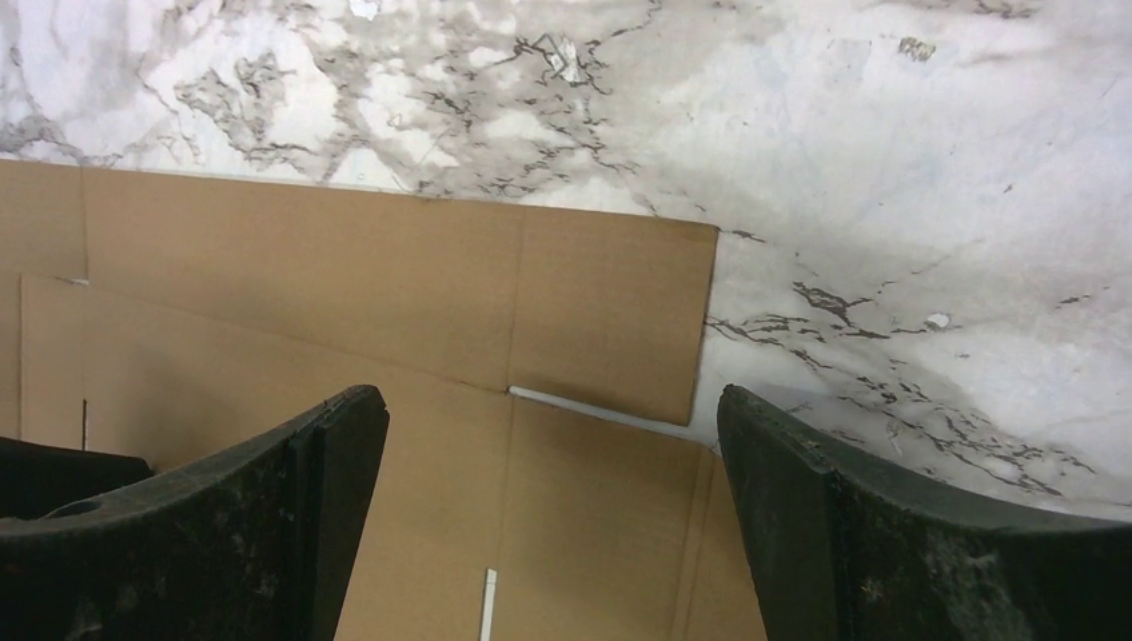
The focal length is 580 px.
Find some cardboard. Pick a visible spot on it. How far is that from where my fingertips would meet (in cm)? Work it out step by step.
Where the fingertips would meet: pixel (549, 397), depth ≈ 14.9 cm
Cardboard: pixel (40, 187), depth ≈ 31.0 cm
Ahead = object depth − fingertip depth = 31.0 − 14.9 = 16.1 cm
Right of the fingertips ≈ -28.1 cm
Down from the fingertips ≈ -9.3 cm
Distance = √(ahead² + right² + down²) = √(16.1² + (-28.1)² + (-9.3)²) = 33.7 cm
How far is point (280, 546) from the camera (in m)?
0.096
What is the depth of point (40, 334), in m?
0.320
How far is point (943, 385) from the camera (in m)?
0.134
